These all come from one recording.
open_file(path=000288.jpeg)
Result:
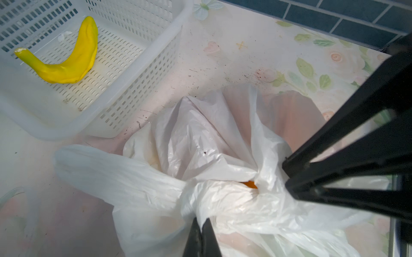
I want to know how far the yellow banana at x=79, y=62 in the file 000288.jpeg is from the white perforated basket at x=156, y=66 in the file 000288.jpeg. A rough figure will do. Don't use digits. one hundred eighty millimetres
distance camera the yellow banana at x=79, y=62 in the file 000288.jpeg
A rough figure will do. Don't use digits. two hundred seventy-six millimetres
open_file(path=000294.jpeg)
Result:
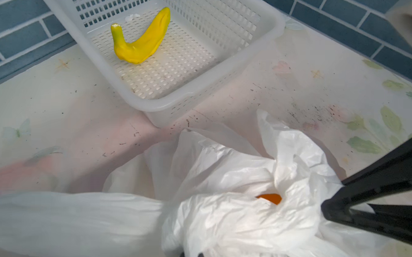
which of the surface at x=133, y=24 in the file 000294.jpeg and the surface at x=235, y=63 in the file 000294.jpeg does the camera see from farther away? the surface at x=133, y=24 in the file 000294.jpeg
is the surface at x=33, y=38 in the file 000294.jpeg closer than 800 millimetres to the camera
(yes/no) yes
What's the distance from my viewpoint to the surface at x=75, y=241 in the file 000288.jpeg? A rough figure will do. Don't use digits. two hundred eight millimetres
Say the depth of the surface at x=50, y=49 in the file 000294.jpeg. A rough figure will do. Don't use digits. four hundred eighteen millimetres
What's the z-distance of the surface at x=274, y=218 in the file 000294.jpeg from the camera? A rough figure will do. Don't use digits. one hundred fifteen millimetres
